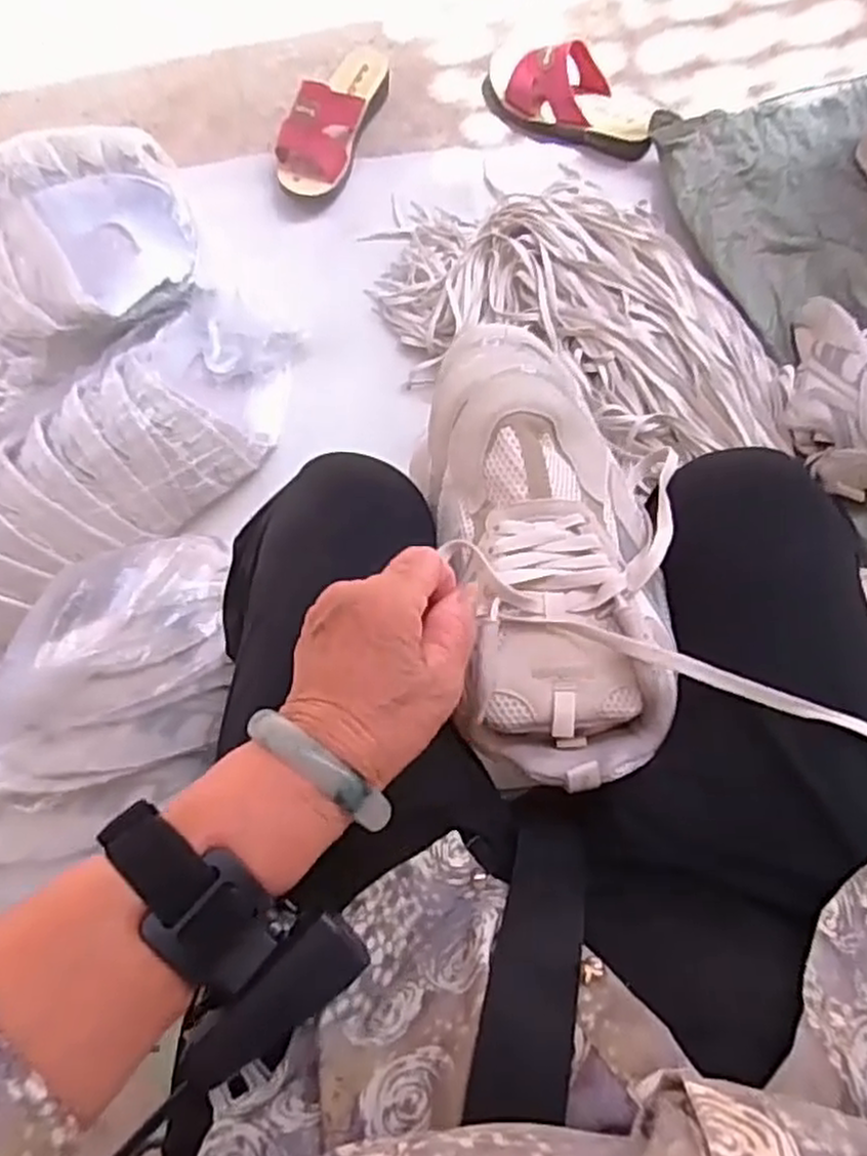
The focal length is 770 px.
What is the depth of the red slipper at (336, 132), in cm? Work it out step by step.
Edges: (365, 46), (293, 195)
Actual size across the view ≈ 20.7 cm
Size in pixels = sqrt((365 - 293)^2 + (195 - 46)^2) = 165 px
Depth = focal length * actual size / size in pixels = 770 * 20.7 / 165 = 96.6 cm
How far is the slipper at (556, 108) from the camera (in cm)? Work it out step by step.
Edges: (487, 69), (651, 113)
Actual size across the view ≈ 20.9 cm
Size in pixels = sqrt((651 - 487)^2 + (113 - 69)^2) = 170 px
Depth = focal length * actual size / size in pixels = 770 * 20.9 / 170 = 94.7 cm
